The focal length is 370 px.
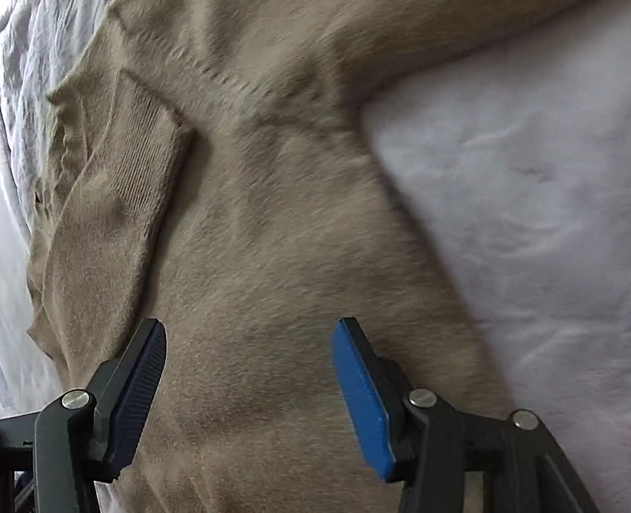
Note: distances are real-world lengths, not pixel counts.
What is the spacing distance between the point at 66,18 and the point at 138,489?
1.393 ft

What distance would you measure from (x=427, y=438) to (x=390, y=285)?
0.218 feet

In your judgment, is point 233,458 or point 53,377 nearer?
point 233,458

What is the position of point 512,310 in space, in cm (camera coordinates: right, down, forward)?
(6.3, 1.8, 10.7)

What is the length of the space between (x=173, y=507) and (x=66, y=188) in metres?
0.28

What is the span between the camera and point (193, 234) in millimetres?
177

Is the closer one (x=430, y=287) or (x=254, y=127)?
(x=430, y=287)

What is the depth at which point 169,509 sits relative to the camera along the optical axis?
0.25 m

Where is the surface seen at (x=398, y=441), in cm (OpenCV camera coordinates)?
(1.9, 4.0, 7.3)

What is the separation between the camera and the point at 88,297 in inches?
10.12

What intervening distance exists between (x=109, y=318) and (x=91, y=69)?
0.18m

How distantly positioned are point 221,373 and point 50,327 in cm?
29.4

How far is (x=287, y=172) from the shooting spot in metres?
0.15

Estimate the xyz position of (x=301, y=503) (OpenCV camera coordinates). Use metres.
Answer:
(-0.001, 0.127, 0.163)

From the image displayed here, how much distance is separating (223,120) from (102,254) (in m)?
0.15

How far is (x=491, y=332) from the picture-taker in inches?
4.42

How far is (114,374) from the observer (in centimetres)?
8.2

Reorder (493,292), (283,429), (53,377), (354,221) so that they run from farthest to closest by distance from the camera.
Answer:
(53,377)
(283,429)
(354,221)
(493,292)

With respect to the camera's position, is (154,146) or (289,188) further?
(154,146)

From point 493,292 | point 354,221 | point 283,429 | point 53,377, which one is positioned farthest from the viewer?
point 53,377

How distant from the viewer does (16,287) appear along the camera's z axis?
0.40 m

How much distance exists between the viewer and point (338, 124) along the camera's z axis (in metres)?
0.12

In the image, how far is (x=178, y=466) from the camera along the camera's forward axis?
0.22 meters
